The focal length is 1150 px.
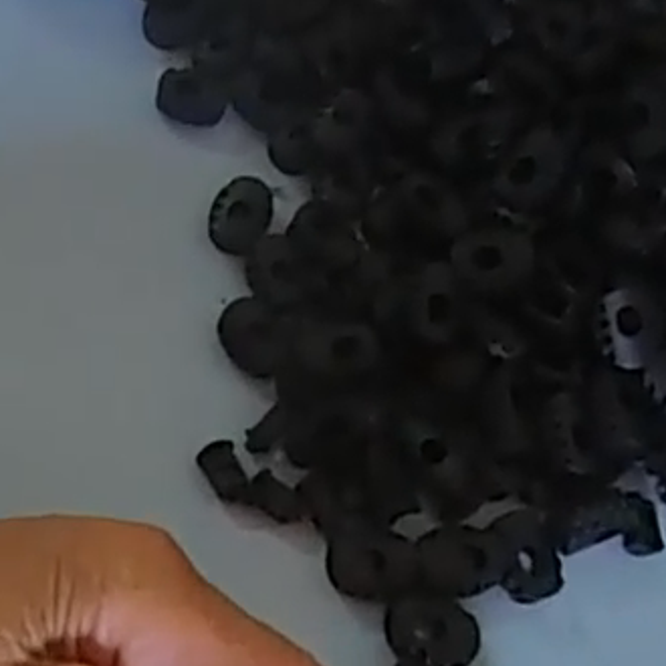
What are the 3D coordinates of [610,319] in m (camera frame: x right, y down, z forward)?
(0.070, -0.005, 0.312)

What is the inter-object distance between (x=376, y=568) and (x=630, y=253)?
107mm

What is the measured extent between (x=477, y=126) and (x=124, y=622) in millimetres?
175

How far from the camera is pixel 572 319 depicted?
0.315 meters

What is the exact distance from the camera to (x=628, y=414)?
31.7cm

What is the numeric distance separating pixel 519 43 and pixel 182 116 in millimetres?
102

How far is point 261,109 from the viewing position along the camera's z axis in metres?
0.340

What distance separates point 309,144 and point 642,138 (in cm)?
9.3

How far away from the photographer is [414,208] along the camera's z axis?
0.333 m

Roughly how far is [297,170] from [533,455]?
102 millimetres

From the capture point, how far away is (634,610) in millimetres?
320

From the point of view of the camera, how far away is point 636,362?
0.315 m

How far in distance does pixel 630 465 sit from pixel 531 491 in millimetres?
28

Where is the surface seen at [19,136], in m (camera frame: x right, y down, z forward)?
(-0.101, -0.063, 0.359)

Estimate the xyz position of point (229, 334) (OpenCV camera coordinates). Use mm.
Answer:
(-29, 0, 316)

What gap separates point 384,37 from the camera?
0.339m

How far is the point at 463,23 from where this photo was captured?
34.0cm

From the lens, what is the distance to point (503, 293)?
1.028ft
